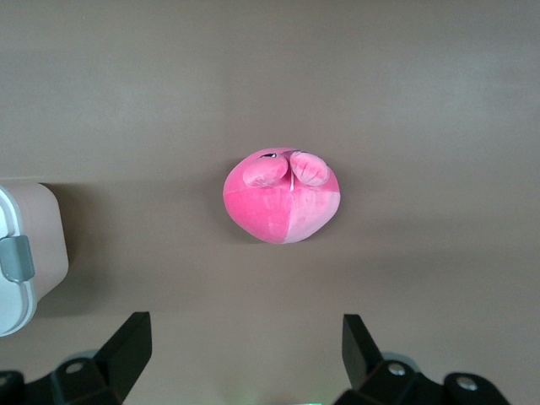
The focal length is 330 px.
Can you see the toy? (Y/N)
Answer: Y.
